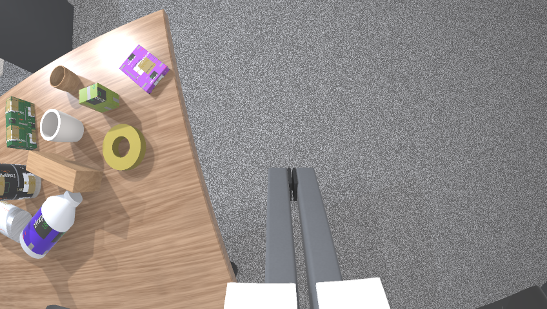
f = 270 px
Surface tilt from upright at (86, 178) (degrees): 0
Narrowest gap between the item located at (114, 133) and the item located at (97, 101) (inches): 1.3
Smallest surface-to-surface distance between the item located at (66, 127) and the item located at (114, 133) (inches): 2.3
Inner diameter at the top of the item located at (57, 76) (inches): 1.4
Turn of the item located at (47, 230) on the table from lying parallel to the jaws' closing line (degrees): 39
